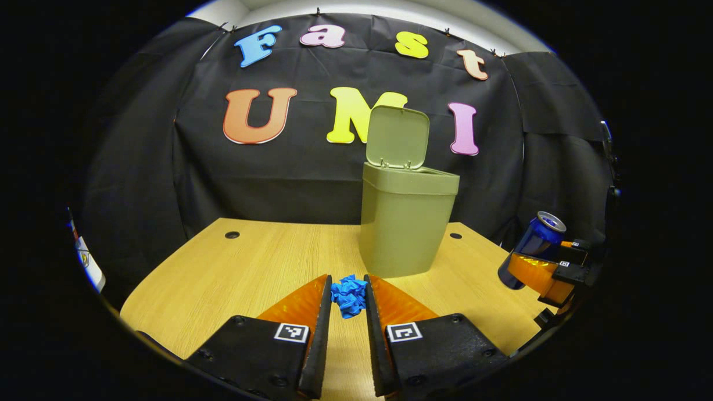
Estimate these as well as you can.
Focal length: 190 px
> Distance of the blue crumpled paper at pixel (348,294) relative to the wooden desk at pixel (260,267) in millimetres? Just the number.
347
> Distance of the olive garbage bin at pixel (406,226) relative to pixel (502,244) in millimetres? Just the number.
909
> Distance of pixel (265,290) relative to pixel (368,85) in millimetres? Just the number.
863
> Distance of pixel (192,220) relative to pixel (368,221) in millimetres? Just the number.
747
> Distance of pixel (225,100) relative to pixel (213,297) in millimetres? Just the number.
767
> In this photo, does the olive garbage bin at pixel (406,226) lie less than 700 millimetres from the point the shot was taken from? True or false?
true
